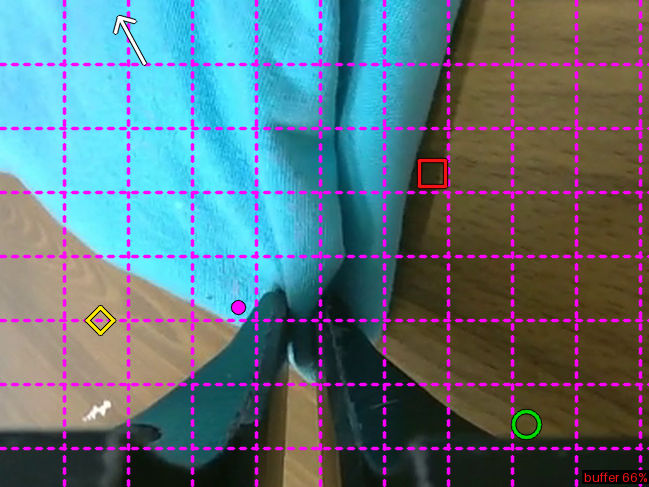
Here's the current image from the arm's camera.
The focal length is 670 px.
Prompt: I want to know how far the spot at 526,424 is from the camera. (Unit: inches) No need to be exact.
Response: 5

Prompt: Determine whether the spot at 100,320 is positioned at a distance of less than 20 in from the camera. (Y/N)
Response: Y

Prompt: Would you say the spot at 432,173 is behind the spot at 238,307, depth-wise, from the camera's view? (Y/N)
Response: N

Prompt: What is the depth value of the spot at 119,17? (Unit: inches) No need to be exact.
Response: 7

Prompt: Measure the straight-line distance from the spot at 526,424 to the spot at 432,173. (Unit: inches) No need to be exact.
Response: 2

